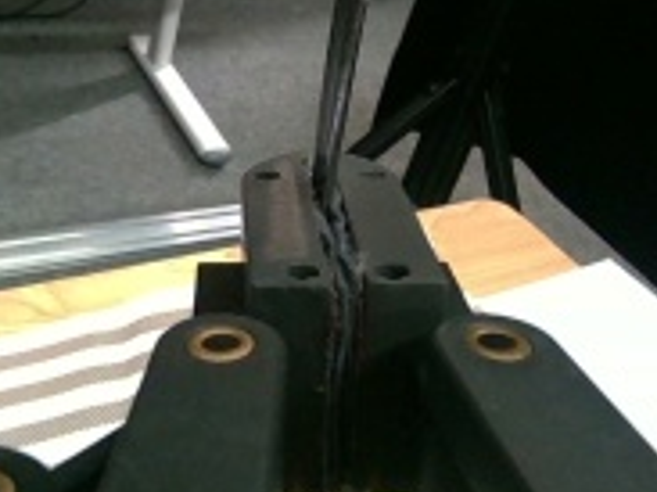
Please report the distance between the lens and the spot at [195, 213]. It's 1.44 meters away.
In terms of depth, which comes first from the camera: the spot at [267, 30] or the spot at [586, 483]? Pretty sure it's the spot at [586, 483].
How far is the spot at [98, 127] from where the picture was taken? Close to 1.55 meters.
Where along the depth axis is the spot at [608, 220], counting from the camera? The depth is 1.32 meters.
